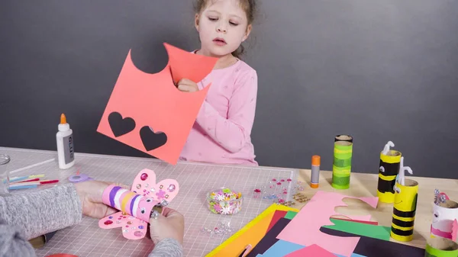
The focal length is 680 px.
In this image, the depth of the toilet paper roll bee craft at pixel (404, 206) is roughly 1.20 m.
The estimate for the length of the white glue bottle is 0.12 m.
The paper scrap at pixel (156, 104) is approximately 0.20 m in width.
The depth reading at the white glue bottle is 1.49 m.
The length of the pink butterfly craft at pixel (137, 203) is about 0.15 m.
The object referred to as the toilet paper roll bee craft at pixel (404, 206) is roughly 0.15 m long.
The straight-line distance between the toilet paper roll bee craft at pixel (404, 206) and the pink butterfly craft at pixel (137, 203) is 0.48 m.
